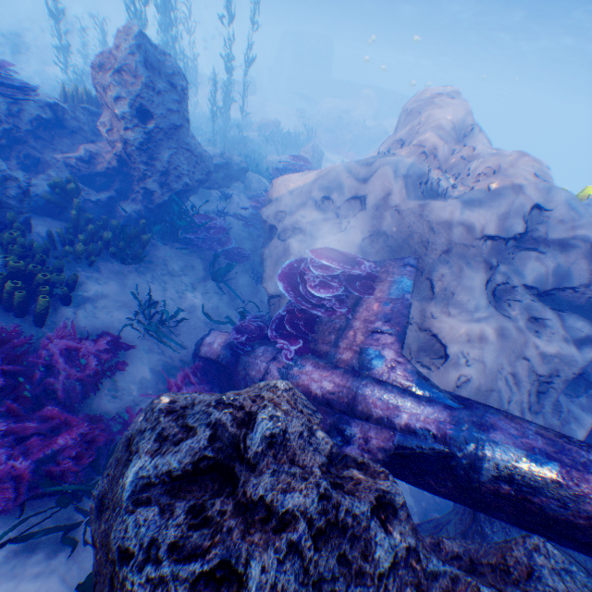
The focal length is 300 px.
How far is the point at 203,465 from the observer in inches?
78.9

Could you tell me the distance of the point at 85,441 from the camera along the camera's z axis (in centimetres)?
416

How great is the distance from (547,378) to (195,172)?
9.26m

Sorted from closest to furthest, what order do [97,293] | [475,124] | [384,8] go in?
[97,293]
[475,124]
[384,8]

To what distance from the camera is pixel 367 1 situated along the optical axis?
96.2ft

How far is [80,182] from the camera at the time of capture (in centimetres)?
755

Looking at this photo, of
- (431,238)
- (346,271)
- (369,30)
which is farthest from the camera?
(369,30)

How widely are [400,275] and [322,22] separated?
181ft

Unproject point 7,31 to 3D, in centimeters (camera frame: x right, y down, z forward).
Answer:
(-2853, -2615, 2931)

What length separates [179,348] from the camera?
6.45 m

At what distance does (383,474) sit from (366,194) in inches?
237

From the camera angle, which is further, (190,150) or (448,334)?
(190,150)

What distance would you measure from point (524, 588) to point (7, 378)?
569cm

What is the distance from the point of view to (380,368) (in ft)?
12.4

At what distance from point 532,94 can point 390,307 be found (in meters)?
74.9

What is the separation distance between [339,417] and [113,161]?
8.49 metres

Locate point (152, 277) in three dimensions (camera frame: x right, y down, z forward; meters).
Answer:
(-3.49, -0.46, 7.18)

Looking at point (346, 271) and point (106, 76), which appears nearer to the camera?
point (346, 271)

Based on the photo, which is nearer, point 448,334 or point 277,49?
point 448,334

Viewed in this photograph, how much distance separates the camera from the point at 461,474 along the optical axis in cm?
282

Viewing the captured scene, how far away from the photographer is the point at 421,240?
232 inches

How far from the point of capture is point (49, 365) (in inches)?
179

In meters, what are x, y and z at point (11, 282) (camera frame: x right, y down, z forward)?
(-4.43, -0.21, 4.61)
